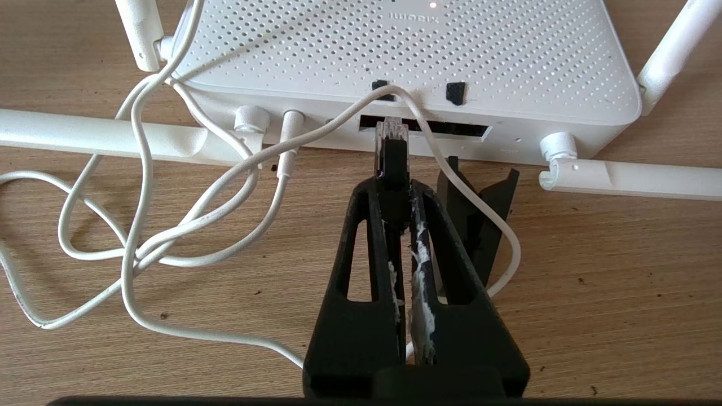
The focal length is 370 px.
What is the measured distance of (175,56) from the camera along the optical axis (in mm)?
155

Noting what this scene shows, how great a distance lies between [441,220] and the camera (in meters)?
0.10

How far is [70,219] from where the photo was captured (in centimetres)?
16.9

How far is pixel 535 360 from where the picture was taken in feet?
0.52

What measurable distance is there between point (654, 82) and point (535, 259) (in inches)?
4.55

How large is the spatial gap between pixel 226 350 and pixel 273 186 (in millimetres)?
78

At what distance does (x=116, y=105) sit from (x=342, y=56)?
0.12 m

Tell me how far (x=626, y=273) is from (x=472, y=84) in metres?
0.12

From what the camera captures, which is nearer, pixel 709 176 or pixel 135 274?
pixel 135 274

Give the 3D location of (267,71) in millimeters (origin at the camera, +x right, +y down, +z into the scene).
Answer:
(-43, -63, 167)

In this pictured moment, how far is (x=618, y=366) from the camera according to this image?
16.0 centimetres

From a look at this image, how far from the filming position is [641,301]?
17.3 centimetres

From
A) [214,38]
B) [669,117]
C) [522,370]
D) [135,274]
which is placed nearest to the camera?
[522,370]

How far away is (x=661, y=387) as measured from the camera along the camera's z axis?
0.519 feet

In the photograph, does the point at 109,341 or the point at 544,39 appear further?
the point at 544,39

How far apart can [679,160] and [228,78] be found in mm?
248

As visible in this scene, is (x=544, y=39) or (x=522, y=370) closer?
(x=522, y=370)

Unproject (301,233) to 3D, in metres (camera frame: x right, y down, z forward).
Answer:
(-0.028, 0.012, 0.174)

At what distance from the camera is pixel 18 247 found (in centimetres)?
16.3

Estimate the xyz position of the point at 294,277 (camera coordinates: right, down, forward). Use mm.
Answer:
(-30, 31, 165)

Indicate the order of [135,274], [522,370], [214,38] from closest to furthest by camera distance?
1. [522,370]
2. [135,274]
3. [214,38]

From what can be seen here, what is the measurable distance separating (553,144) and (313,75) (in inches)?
4.70

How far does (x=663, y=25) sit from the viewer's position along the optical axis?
24.1cm
